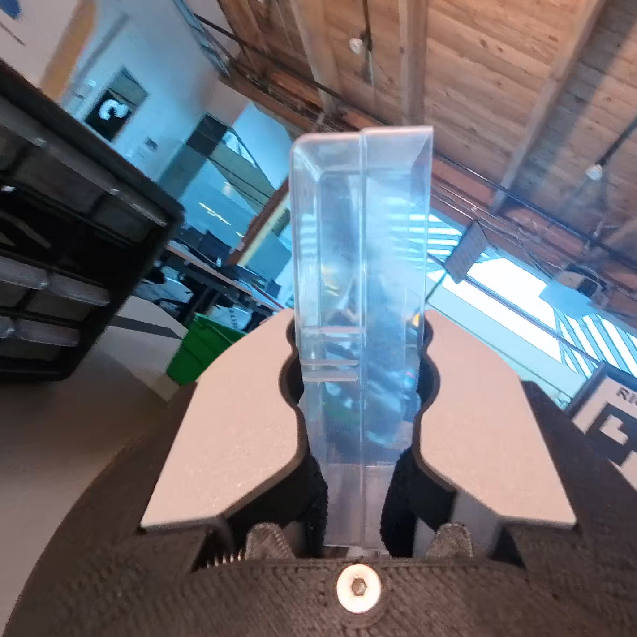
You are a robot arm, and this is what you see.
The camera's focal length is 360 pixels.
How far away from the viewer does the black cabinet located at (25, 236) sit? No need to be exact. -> 299 mm
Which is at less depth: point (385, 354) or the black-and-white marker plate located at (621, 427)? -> point (385, 354)
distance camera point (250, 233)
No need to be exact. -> 5075 mm
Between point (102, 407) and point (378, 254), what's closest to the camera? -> point (378, 254)
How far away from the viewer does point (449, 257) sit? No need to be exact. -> 2017 mm
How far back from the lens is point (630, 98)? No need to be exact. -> 2376 mm
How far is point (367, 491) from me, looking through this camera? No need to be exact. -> 127 mm
